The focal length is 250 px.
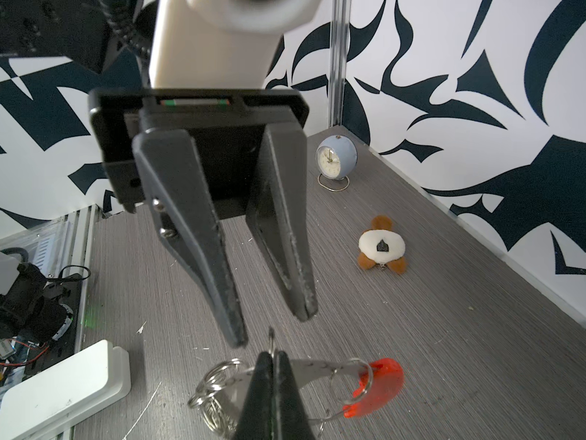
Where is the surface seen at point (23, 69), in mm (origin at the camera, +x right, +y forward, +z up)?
(-502, 423, 264)

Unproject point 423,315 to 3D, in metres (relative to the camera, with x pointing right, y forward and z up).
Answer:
(0.200, 0.395, -0.138)

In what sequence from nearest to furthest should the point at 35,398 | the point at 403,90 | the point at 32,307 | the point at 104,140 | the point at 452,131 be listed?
the point at 104,140 < the point at 35,398 < the point at 32,307 < the point at 452,131 < the point at 403,90

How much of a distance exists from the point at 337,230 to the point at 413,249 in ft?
0.461

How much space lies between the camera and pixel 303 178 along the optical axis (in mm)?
116

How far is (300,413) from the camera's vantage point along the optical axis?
2.45 inches

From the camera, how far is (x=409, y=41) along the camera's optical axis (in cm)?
50.1

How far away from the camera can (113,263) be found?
50.3cm

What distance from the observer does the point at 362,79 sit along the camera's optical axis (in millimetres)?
646

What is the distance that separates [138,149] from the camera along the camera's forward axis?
8.9cm

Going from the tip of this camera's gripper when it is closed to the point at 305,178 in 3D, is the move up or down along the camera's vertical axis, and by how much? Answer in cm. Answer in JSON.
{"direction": "up", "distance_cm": 6.9}

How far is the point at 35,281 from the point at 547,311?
2.580 ft

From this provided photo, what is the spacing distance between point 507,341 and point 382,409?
0.665 ft

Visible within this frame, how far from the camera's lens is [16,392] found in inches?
12.18

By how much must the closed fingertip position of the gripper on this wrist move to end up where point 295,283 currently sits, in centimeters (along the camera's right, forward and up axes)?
(0.9, 1.8, 2.4)

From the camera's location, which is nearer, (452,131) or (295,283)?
(295,283)

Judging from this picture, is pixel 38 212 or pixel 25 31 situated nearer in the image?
pixel 25 31

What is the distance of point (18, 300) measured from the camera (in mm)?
335

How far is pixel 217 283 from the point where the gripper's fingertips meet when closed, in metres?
0.036

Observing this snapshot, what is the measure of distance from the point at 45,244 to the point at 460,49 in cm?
93.7

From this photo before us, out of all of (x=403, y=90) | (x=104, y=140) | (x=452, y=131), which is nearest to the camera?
(x=104, y=140)

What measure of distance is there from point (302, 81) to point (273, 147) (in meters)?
0.663

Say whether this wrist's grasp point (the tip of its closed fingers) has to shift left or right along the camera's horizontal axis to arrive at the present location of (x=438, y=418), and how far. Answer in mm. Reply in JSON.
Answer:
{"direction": "right", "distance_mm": 188}

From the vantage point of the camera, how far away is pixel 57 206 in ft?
1.935

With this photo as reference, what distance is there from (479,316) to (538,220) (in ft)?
0.564

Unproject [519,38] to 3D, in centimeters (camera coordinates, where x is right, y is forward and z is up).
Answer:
(30.7, 36.2, 23.1)

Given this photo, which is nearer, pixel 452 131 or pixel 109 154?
pixel 109 154
